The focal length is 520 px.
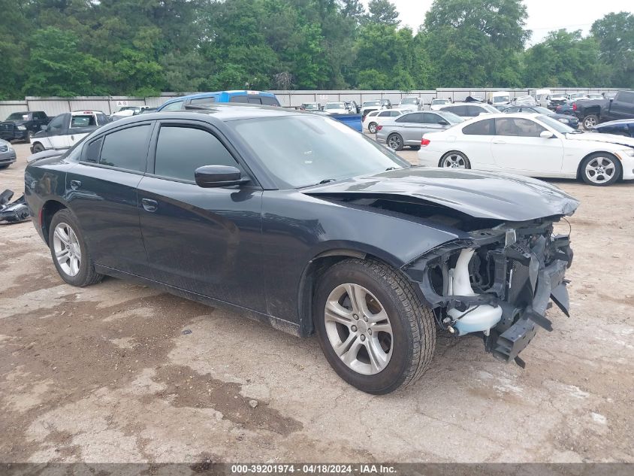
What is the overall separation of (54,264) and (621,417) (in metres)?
5.20

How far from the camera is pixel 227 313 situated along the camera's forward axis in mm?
4485

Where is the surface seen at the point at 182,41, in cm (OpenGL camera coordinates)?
(-1297, 1886, -4992)

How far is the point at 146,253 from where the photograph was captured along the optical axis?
422 cm

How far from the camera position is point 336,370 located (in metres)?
3.31

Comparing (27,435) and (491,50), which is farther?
(491,50)

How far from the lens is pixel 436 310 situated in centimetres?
300

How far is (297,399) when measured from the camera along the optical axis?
3.16 meters

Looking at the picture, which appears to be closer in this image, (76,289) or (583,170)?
(76,289)

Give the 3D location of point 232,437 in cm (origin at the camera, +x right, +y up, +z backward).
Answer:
(-46, -107, -280)

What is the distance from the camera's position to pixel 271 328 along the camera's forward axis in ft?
13.6

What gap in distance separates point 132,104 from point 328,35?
92.8 feet

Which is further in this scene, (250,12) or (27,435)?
(250,12)

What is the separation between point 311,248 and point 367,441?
1.13m

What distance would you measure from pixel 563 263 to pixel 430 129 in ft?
49.4

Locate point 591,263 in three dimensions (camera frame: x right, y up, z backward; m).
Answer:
(2.94, -0.27, -5.55)

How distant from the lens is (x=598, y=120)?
73.2ft

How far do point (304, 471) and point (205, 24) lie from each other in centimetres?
5494

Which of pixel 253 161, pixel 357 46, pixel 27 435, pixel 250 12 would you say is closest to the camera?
pixel 27 435

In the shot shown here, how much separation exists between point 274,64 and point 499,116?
150ft

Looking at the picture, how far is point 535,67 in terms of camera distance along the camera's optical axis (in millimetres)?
77291

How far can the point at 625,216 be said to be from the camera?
766cm

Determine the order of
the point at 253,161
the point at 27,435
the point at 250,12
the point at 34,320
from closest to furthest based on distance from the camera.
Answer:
1. the point at 27,435
2. the point at 253,161
3. the point at 34,320
4. the point at 250,12
